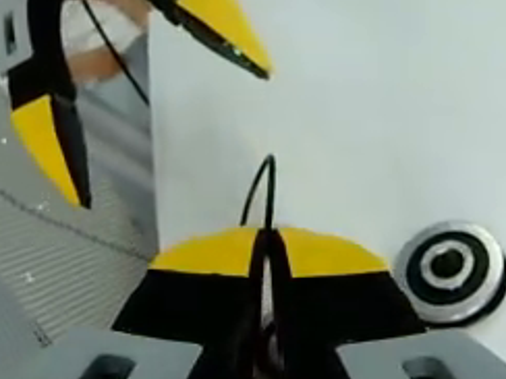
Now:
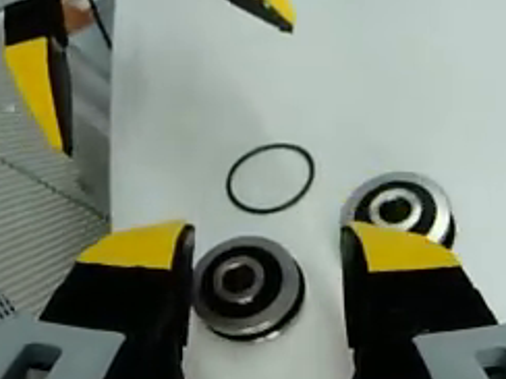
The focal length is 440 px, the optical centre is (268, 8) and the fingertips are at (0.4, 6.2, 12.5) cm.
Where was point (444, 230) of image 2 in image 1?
[498, 278]
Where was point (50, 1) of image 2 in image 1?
[52, 59]
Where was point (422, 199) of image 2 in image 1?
[473, 250]
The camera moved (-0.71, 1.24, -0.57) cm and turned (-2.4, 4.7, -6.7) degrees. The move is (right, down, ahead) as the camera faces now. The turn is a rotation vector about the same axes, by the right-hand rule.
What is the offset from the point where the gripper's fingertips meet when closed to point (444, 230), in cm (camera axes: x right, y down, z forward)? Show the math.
Match in image 1: (498, 278)
Lens distortion: too large to triangulate
Depth ≈ 13.5 cm
Right of the camera ≈ 6.4 cm
Down from the camera ≈ 8.0 cm
Offset = (right, down, depth) - fingertips = (6.4, 8.0, 13.5) - (0.4, 6.2, 12.5) = (6.0, 1.8, 1.0) cm
If I closed now, would that point be between the fingertips? no
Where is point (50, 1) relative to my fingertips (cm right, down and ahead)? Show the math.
Match in image 1: (52, 59)
Lens distortion: too large to triangulate
Depth ≈ 18.1 cm
Right of the camera ≈ -9.8 cm
Down from the camera ≈ -0.3 cm
Offset = (right, down, depth) - fingertips = (-9.8, -0.3, 18.1) - (0.4, 6.2, 12.5) = (-10.2, -6.5, 5.6) cm
If I closed now, would that point be between the fingertips? no
